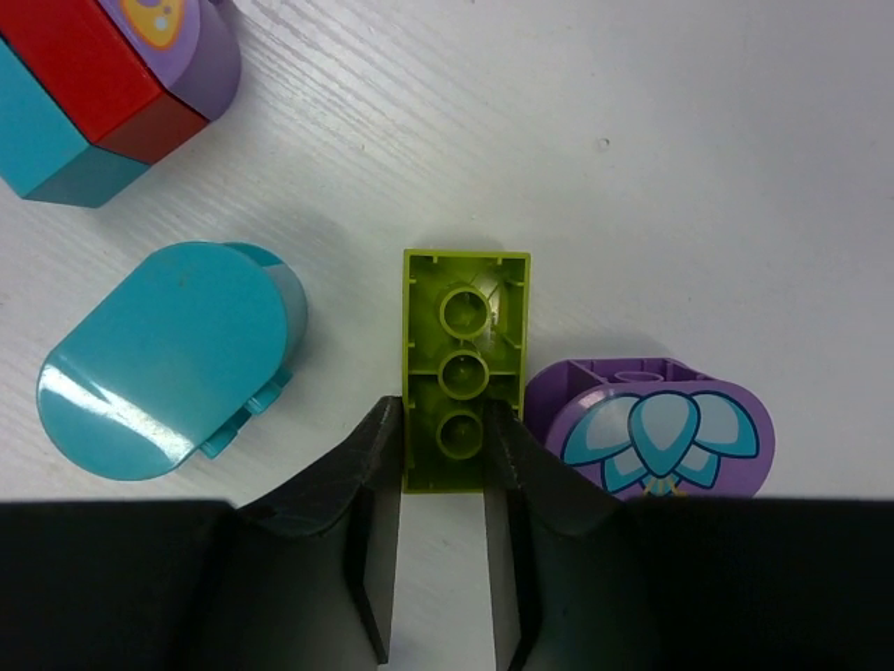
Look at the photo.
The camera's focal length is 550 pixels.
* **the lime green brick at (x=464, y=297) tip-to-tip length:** 6 centimetres.
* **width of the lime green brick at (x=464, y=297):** 3 centimetres.
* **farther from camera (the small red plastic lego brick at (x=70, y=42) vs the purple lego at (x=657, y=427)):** The purple lego.
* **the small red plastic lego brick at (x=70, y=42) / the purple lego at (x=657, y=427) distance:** 16 centimetres.
